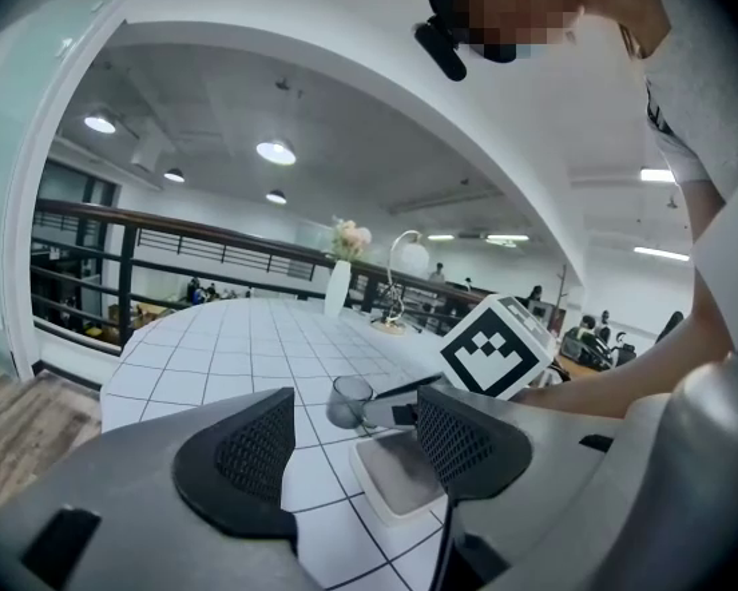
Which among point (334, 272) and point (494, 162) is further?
point (494, 162)

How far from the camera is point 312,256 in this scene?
94.4 cm

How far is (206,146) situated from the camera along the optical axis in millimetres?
3044

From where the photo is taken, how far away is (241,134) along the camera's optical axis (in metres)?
2.804

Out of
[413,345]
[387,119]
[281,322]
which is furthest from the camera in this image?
[387,119]

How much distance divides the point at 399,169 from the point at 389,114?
1397 mm

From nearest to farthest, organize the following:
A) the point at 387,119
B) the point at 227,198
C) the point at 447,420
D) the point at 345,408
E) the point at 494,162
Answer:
1. the point at 447,420
2. the point at 345,408
3. the point at 494,162
4. the point at 387,119
5. the point at 227,198

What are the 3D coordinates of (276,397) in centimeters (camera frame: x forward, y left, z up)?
(7.5, 3.8, -4.4)

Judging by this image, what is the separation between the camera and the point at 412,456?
194 millimetres

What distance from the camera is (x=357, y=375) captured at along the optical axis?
376mm

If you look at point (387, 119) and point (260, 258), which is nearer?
point (387, 119)

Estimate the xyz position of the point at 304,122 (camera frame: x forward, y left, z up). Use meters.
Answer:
(2.560, 1.011, 2.816)

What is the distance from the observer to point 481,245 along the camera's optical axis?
577.2 centimetres

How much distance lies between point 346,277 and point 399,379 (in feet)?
1.342

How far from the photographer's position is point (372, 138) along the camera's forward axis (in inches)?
110.88

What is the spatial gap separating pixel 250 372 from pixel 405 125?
344.1 centimetres

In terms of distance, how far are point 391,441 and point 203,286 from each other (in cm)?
738.3

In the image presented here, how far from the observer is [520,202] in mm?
1822

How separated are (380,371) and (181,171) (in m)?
6.369

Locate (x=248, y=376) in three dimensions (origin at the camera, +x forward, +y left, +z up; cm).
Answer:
(26.4, 18.0, -12.4)

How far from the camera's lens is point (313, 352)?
0.412m

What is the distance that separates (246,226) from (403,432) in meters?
5.746

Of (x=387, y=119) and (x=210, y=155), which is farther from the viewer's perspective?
(x=210, y=155)
